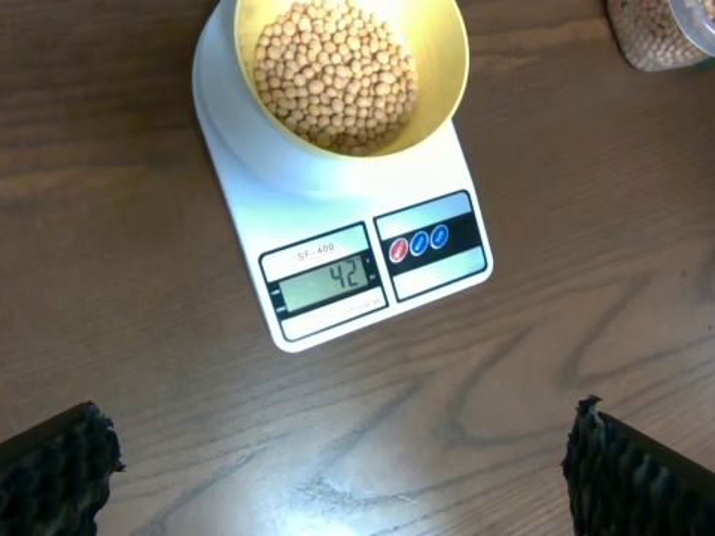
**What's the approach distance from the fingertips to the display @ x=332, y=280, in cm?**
That'd be 18.7 centimeters.

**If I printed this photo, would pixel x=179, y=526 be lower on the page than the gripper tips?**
Yes.

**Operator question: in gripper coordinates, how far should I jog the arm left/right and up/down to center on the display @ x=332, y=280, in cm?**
Move 0.7 centimeters to the left and 6.2 centimeters down.

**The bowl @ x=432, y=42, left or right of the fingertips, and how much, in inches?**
From here, 1.9 inches to the right.

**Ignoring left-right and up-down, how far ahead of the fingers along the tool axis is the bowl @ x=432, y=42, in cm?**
Approximately 22.6 centimeters.

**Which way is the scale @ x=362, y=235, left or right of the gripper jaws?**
Pretty sure it's right.

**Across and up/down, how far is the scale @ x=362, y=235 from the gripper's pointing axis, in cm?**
In gripper coordinates, pointing the fingers straight at the scale @ x=362, y=235 calls for a shift of 1.1 centimeters to the right and 4.0 centimeters down.

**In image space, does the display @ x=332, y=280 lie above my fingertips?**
Yes.

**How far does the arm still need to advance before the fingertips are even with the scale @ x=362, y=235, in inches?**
7.9 inches from the fingertips.

